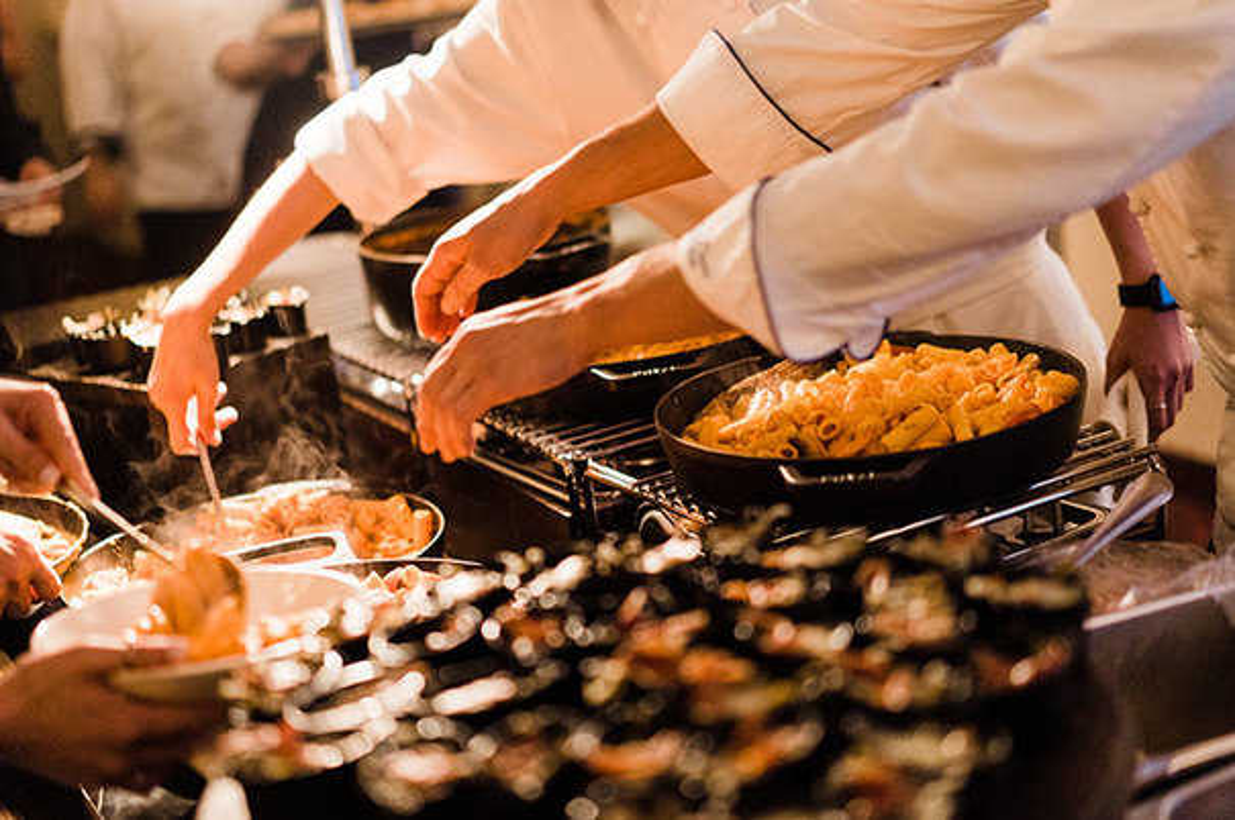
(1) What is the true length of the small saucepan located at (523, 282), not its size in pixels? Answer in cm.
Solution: about 26cm
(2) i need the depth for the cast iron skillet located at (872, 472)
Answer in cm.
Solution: about 127cm
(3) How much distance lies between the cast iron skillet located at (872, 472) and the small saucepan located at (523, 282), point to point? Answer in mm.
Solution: about 699mm
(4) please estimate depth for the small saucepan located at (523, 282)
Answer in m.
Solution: about 1.89m
